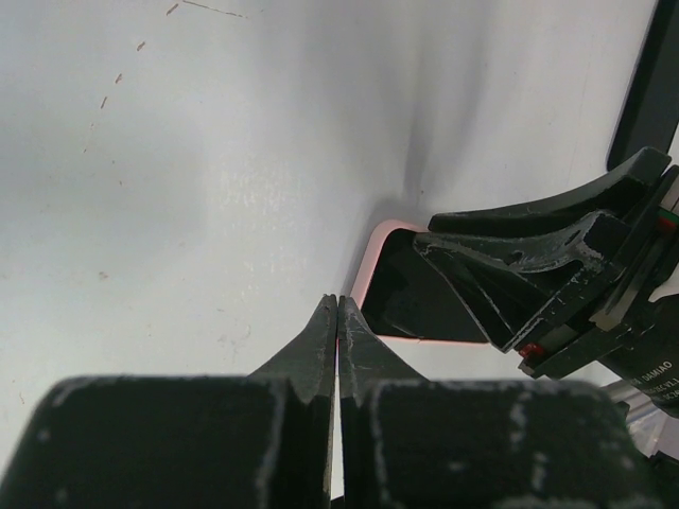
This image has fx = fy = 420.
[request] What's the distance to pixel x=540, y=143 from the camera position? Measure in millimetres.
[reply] 302
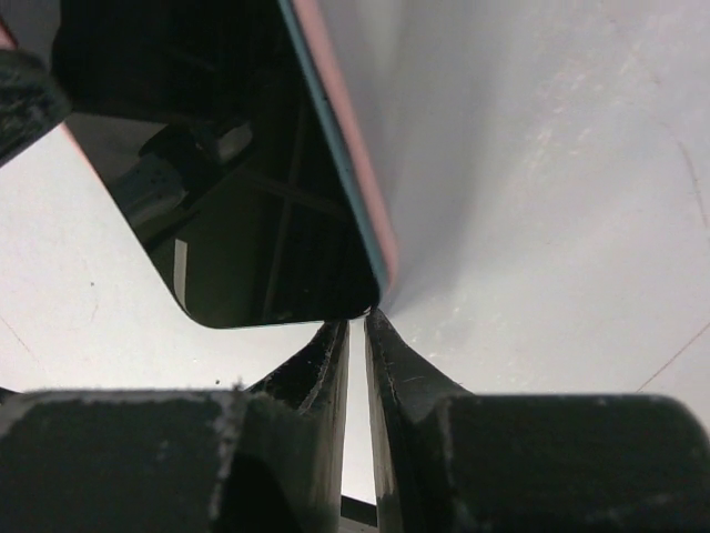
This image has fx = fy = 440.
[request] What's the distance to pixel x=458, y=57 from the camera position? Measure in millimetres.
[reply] 101
